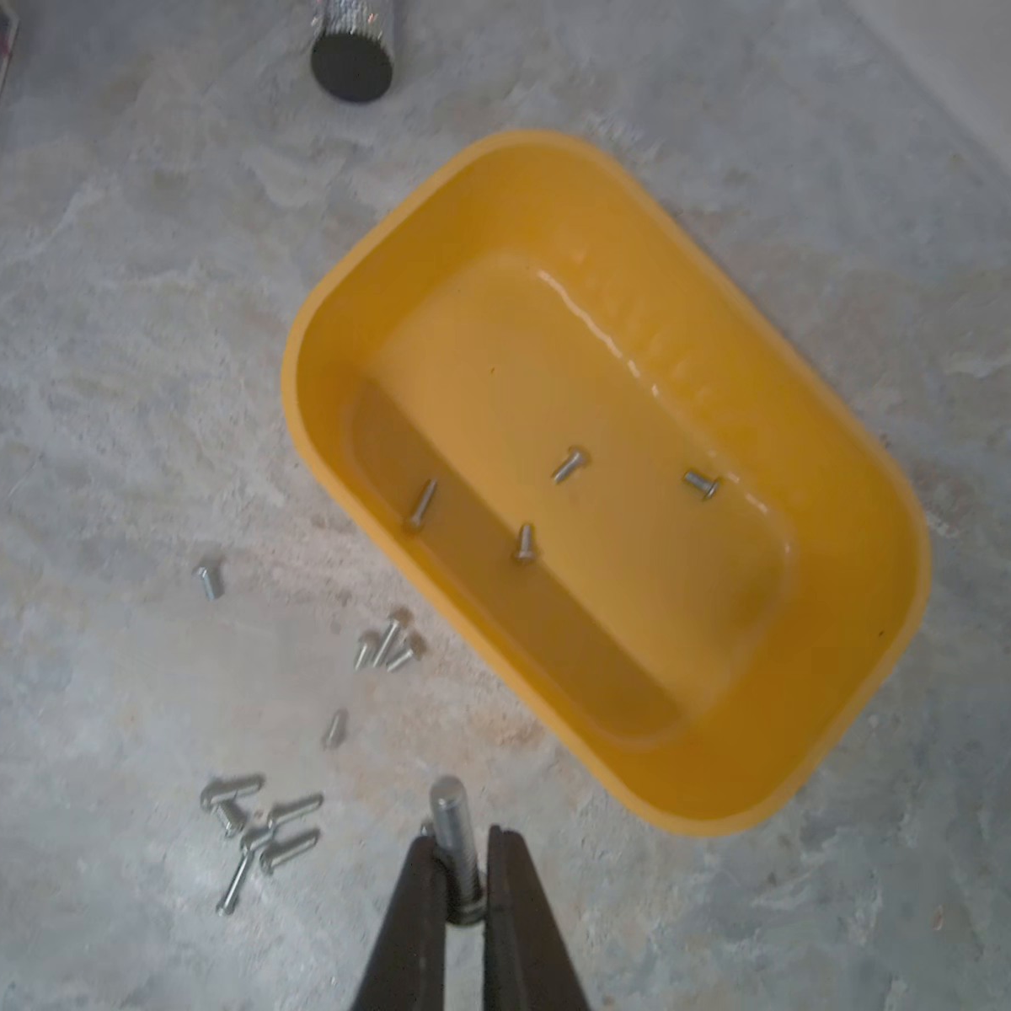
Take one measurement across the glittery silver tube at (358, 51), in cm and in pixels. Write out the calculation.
Actual size: about 3.7 cm
Edge pixels: (312, 51), (394, 51)
Apparent size = 394 - 312 = 82 px
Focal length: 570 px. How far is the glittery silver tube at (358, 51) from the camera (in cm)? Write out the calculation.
Distance = focal length * actual size / apparent size = 570 * 3.7 / 82 = 25.7 cm
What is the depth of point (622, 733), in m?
0.264
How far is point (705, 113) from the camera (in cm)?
30.4
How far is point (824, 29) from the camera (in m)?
0.316
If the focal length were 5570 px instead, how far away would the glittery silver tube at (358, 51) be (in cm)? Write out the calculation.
Distance = focal length * actual size / apparent size = 5570 * 3.7 / 82 = 251.3 cm
